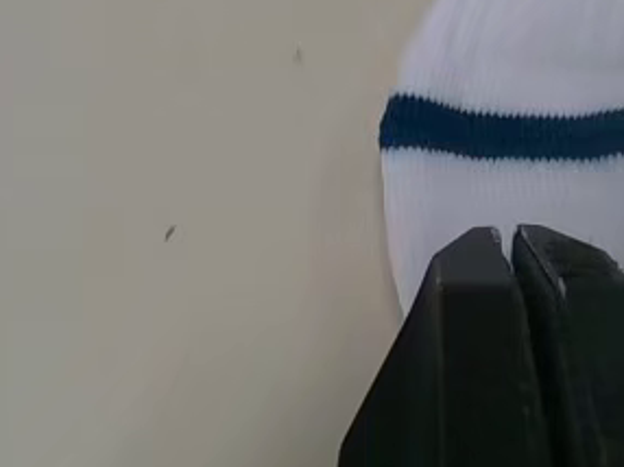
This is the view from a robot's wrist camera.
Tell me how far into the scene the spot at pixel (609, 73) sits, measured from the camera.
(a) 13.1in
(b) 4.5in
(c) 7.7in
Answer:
b
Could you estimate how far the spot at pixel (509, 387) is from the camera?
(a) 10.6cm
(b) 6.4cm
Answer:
b
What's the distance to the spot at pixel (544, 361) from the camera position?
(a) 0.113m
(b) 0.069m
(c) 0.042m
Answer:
b
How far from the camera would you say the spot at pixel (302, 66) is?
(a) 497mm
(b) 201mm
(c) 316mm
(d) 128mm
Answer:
d
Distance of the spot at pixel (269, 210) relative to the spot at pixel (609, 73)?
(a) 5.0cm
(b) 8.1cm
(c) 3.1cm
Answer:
a
